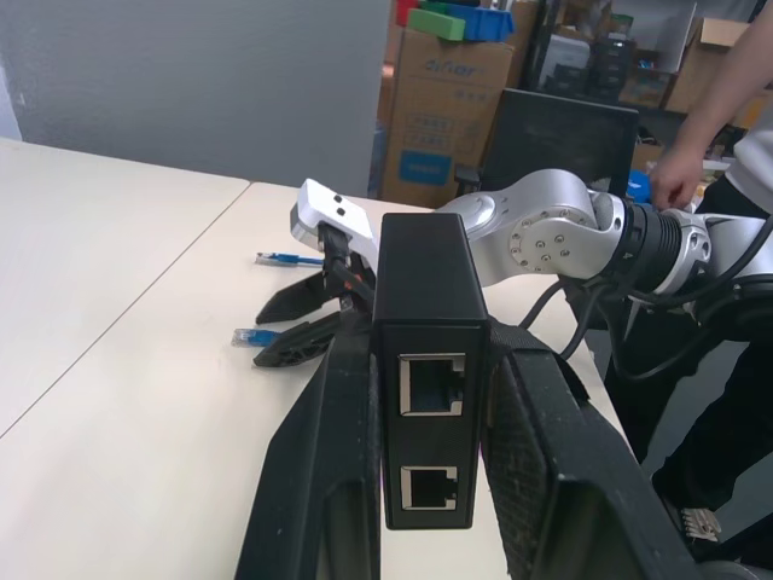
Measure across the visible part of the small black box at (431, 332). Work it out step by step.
Real span ~ 7.2 cm
Edges: (431, 214), (431, 527)
Span in the image = 527 - 214 = 313 px
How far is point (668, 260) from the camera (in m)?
0.307
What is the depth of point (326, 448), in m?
0.062
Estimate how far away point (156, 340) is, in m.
0.364
